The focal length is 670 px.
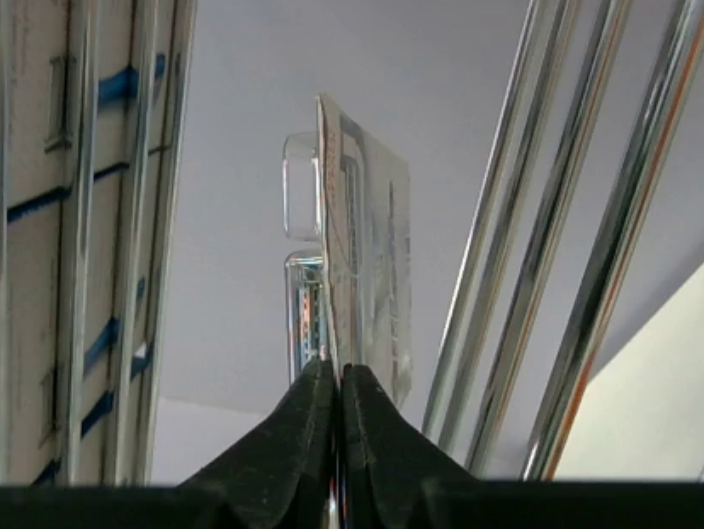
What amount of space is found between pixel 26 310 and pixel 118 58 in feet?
0.345

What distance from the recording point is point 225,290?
60.2 cm

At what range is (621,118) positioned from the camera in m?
0.400

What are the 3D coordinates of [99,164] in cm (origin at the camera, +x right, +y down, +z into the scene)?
(-9.8, -3.9, 25.8)

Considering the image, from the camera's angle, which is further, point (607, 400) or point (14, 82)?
point (607, 400)

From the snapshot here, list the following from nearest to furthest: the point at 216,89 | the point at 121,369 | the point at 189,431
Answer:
the point at 121,369
the point at 216,89
the point at 189,431

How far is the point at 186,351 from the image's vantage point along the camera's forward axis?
70.2 centimetres

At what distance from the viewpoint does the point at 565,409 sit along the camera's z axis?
0.609ft

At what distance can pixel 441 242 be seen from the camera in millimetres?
520

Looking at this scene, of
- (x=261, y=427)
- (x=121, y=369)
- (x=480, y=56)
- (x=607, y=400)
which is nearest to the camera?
(x=261, y=427)

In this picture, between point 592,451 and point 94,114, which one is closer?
point 94,114

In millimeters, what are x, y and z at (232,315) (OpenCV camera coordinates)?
(-114, 49, 635)

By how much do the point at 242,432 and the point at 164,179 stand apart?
518mm

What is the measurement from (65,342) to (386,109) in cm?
25.7

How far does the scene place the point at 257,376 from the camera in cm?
72.2

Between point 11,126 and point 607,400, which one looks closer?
point 11,126

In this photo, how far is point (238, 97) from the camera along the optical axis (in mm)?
435

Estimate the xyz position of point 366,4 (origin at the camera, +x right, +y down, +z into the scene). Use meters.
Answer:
(0.008, -0.147, 0.382)

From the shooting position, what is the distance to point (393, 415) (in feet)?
0.356

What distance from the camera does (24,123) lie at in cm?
19.8

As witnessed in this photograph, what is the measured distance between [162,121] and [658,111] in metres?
0.225

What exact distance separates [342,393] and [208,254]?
1.494 ft

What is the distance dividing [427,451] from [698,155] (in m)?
0.393
